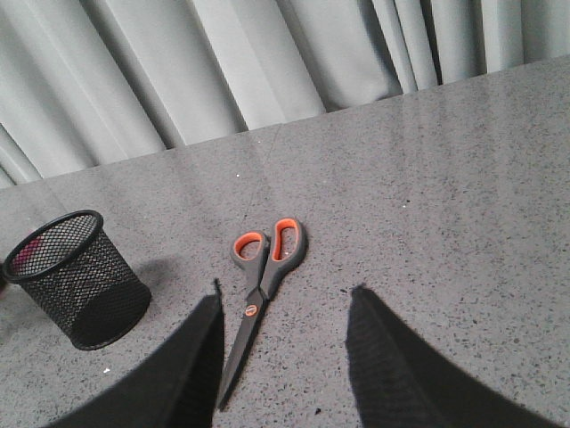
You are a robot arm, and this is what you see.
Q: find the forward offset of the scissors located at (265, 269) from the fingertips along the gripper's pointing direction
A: Around 9.9 inches.
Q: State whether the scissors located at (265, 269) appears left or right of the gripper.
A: Left.
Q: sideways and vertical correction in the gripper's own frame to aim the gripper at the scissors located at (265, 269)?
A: Left: 0.7 inches, down: 4.8 inches.
